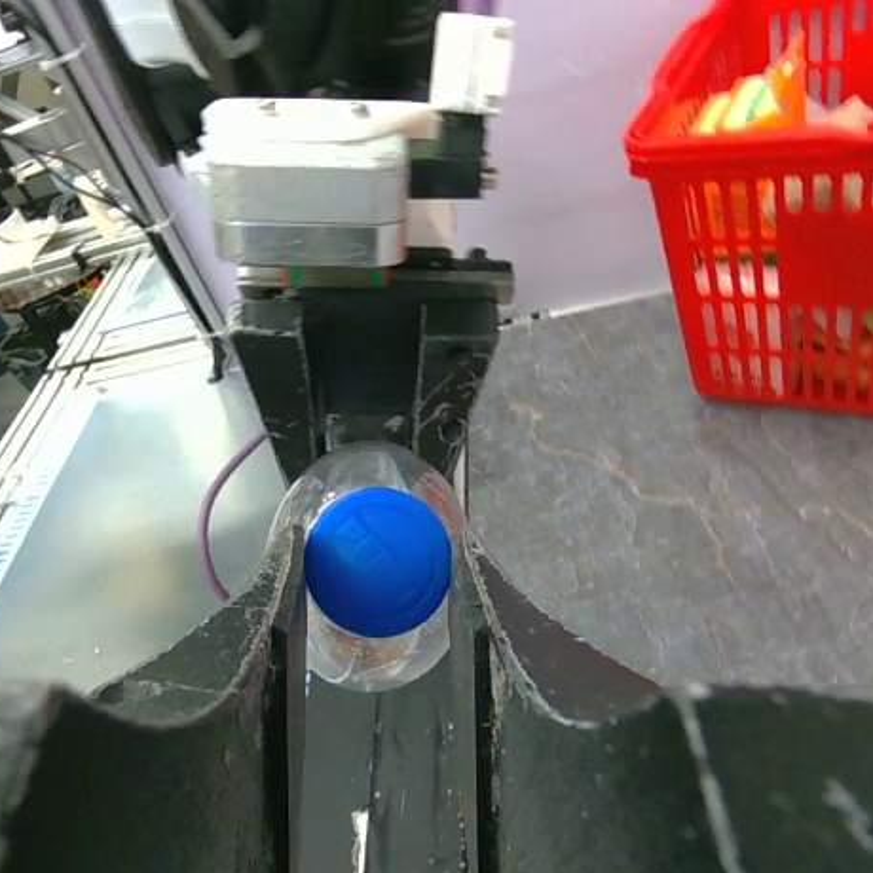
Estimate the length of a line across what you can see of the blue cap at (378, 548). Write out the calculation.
True span ≈ 2.8 cm
Opposite edges: (378, 488), (378, 636)
Apparent span = 636 - 488 = 148 px
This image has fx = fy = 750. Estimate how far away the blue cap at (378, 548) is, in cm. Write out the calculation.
Depth = focal length × true span / apparent span = 750 × 2.8 / 148 = 14.2 cm
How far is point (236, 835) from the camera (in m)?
0.060
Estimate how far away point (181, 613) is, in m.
0.626
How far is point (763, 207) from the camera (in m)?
0.470
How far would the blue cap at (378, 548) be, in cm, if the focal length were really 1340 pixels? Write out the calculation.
Depth = focal length × true span / apparent span = 1340 × 2.8 / 148 = 25.4 cm
